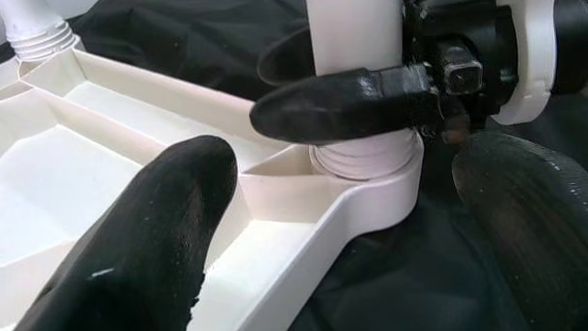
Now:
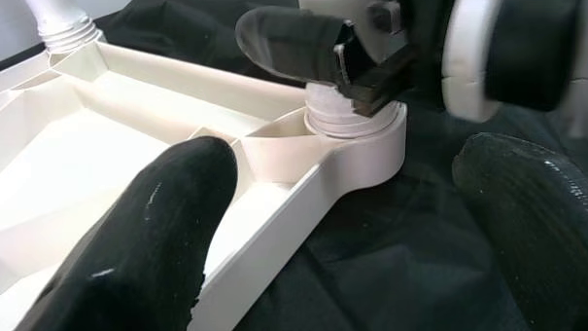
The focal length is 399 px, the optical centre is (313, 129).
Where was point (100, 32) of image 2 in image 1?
[77, 38]
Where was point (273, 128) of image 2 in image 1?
[274, 164]
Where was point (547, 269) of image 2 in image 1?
on the gripper
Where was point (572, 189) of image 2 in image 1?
on the gripper
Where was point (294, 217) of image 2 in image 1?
[302, 269]
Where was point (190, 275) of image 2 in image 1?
on the gripper
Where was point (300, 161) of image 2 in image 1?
[306, 200]
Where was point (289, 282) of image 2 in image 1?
out of view
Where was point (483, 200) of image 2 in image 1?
on the gripper
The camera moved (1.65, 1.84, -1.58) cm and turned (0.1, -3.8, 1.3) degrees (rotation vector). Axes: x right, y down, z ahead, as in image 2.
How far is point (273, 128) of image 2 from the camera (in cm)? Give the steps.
Same point in image 1: (274, 164)
Lens distortion: small
With the camera's turn undone = (274, 164) rotated by (-0.1, 3.8, -1.3) degrees = (301, 165)
Shift in y = 165 − 128 = 37 px
Pixels from centre = 165 − 129 = 36 px
Depth = (focal length × move down − pixels from centre × move ahead) / shift = (399 × 1.84 − 36 × (-1.58)) / 37 = (734.16 − (-56.88)) / 37 = 791.04 / 37 = 21.4 cm
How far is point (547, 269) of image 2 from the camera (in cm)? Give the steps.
Same point in image 1: it moves with the camera, so can't triangulate
Estimated depth ≈ 6.8 cm
